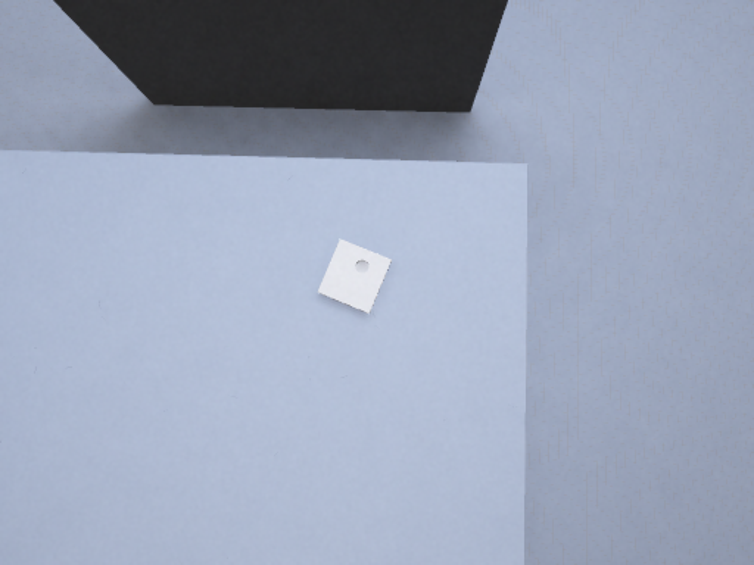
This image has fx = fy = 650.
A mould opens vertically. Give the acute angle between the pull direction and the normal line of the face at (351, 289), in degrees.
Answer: Approx. 0 deg.
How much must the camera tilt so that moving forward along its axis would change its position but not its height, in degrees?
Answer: Approx. 84 deg.
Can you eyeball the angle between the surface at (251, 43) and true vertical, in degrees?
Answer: Approx. 0 deg.
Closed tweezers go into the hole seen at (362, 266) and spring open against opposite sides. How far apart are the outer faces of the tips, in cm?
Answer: Approx. 1.7 centimetres.
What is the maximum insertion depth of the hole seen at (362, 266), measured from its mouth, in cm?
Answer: Approx. 0.9 centimetres.
